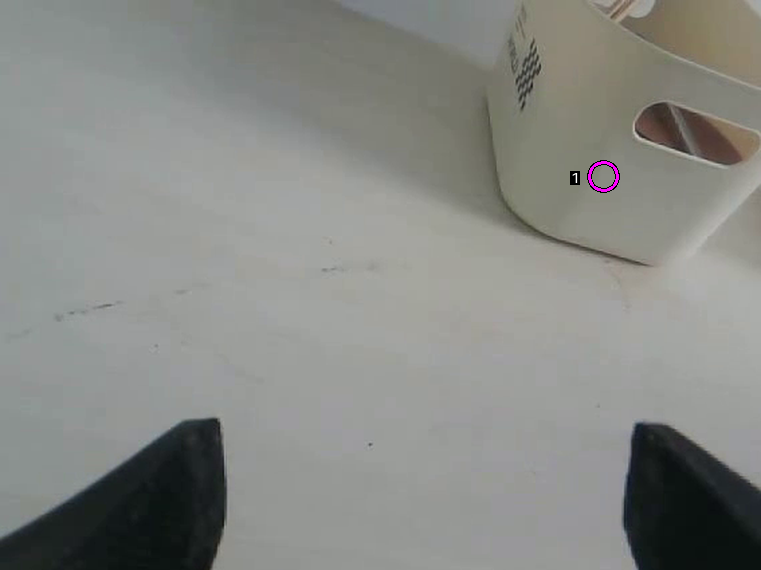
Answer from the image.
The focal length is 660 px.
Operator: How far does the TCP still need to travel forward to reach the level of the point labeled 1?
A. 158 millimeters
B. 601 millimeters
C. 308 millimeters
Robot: C
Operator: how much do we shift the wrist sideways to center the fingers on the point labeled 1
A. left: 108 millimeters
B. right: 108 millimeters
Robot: B
